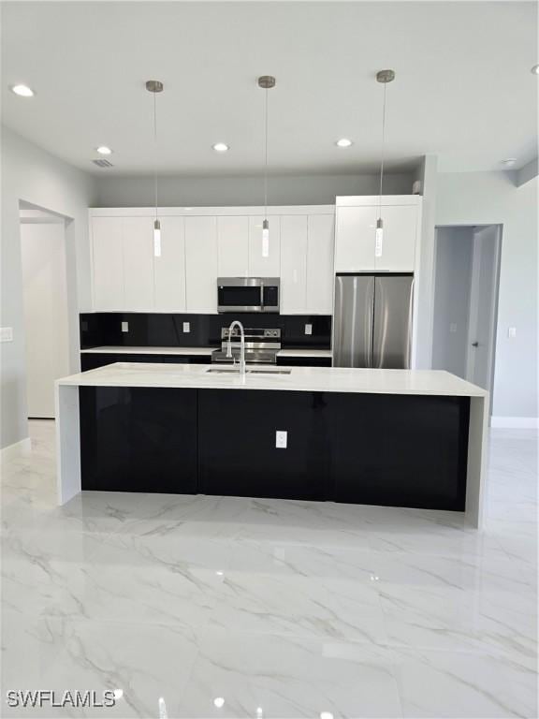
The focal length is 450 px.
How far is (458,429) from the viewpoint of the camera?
9.66 feet

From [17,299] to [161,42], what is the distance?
8.15 feet

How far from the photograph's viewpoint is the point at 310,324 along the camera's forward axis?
17.9ft

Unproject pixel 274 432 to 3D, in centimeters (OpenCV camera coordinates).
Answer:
(4, 50, 311)

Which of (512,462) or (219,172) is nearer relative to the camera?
(512,462)

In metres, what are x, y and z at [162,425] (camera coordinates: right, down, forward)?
(-0.76, 0.47, 3.20)

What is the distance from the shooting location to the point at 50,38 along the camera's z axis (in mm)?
2590

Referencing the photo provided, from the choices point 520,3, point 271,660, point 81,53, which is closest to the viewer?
point 271,660

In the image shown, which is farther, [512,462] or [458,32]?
[512,462]

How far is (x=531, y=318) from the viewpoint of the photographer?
5.17m

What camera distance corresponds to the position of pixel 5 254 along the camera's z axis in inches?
151

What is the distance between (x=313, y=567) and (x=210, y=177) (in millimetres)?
4594

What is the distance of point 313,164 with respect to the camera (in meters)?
4.85

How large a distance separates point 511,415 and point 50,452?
499 centimetres

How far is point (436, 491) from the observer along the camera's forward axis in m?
3.01

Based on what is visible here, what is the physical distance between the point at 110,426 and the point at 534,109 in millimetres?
3990

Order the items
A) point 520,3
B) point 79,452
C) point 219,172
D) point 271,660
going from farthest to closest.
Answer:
point 219,172 → point 79,452 → point 520,3 → point 271,660

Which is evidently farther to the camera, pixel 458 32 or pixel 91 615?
pixel 458 32

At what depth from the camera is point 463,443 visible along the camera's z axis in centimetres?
295

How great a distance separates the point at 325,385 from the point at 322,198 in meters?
3.24

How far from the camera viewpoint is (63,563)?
232 centimetres

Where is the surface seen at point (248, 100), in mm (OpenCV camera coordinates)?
(-157, -1929, 3355)

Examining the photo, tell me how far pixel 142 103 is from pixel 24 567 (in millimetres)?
3211
